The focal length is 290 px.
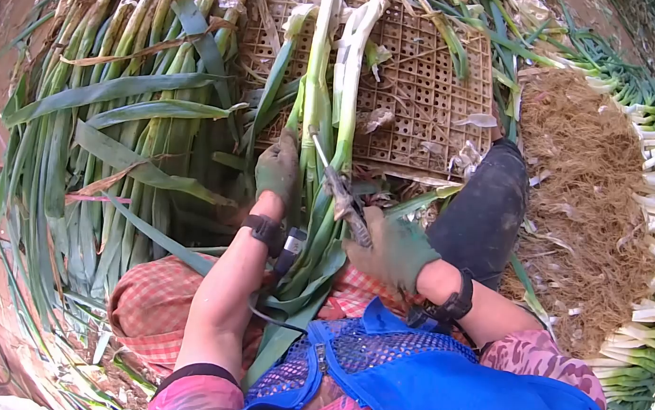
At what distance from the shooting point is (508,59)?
779 millimetres

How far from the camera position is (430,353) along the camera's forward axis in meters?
0.243

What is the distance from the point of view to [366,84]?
55.5 cm

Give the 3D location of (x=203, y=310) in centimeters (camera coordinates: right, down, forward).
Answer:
(-15.1, 13.2, 32.0)

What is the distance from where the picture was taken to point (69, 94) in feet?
1.126

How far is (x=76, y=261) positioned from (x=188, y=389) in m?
0.490

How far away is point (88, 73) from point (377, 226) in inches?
23.29

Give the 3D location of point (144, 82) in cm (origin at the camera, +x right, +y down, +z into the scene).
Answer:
(-31.1, -21.1, 39.4)

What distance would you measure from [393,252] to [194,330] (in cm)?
26.2

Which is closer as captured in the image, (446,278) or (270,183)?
(446,278)

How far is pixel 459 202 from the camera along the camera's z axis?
0.484 meters

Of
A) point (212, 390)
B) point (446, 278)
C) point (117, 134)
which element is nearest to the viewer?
point (212, 390)

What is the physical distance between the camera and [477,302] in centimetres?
32.4

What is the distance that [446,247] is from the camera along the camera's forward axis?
450 mm

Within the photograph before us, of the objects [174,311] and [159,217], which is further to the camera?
[159,217]

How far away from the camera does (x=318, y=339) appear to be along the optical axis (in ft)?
1.116

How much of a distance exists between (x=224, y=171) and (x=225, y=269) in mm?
265

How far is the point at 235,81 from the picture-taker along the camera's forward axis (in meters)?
0.504

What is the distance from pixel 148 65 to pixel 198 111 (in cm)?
14.9

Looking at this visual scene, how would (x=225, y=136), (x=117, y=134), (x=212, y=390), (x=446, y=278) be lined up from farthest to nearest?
(x=225, y=136) > (x=117, y=134) > (x=446, y=278) > (x=212, y=390)

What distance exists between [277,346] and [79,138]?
49.3 cm

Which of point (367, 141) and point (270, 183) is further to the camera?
point (367, 141)

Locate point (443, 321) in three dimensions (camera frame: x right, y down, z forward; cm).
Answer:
(16.1, 15.8, 35.4)
